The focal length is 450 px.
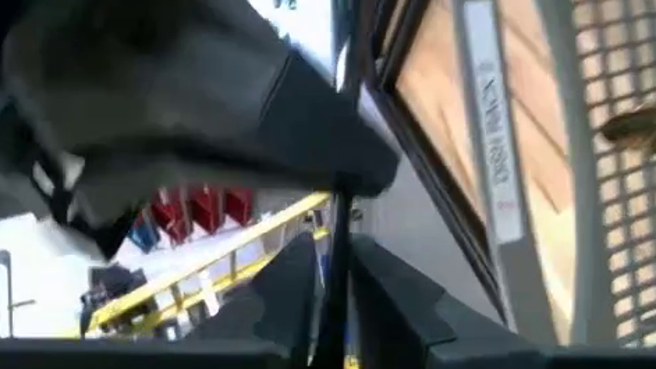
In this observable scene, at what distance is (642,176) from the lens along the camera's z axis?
21.7cm

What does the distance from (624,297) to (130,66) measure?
236mm

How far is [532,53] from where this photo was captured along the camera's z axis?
411mm

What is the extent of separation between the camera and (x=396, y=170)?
0.353 ft

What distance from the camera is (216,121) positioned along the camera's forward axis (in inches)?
3.58

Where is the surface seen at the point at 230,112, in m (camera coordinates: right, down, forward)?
(-0.020, -0.015, 0.090)

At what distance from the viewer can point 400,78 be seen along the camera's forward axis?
1.974 feet

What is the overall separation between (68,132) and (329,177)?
0.06 metres

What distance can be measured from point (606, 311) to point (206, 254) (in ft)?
5.88

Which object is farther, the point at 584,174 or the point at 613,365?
the point at 584,174

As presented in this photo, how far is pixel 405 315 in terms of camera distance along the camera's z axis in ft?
0.22

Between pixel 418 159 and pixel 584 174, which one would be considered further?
pixel 418 159

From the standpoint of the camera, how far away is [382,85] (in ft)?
2.03

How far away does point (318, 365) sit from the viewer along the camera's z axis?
0.08 m

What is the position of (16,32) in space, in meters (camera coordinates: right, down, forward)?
(-0.050, -0.024, 0.067)

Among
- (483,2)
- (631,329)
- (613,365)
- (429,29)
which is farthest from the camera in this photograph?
(429,29)

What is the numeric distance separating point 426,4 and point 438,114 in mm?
127

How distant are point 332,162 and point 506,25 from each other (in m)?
0.39

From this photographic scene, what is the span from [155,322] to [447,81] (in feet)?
6.43

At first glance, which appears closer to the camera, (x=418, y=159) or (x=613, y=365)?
(x=613, y=365)

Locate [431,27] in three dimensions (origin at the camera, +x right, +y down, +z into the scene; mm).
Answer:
(117, -180, 522)

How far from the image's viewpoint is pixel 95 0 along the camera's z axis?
7.3 cm

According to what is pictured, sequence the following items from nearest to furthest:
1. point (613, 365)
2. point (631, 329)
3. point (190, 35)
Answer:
1. point (613, 365)
2. point (190, 35)
3. point (631, 329)
